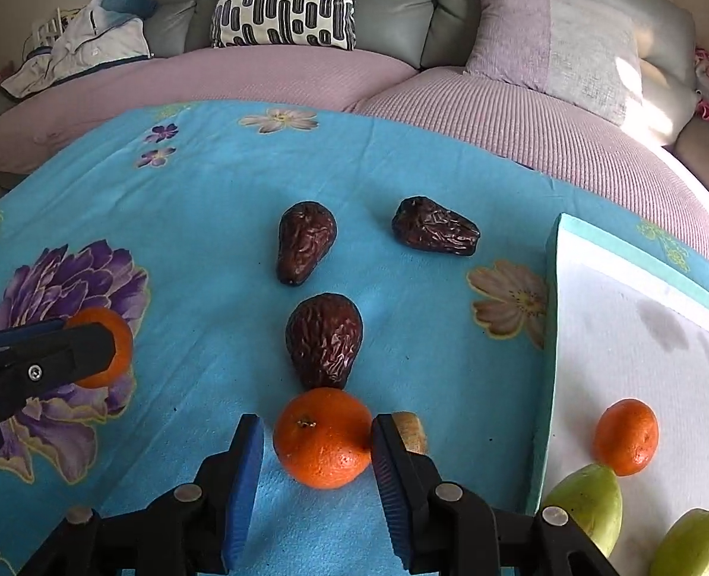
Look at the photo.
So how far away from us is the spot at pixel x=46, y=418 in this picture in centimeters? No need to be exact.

13

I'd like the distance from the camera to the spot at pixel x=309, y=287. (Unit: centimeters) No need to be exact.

20

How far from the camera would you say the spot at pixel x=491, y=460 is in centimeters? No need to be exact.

14

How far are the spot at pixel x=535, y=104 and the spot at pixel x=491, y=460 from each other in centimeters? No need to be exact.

58

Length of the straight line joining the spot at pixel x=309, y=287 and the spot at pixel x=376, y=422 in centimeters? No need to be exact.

11

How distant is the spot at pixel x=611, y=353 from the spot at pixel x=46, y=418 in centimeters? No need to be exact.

32

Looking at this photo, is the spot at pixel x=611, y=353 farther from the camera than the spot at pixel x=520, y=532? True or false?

true

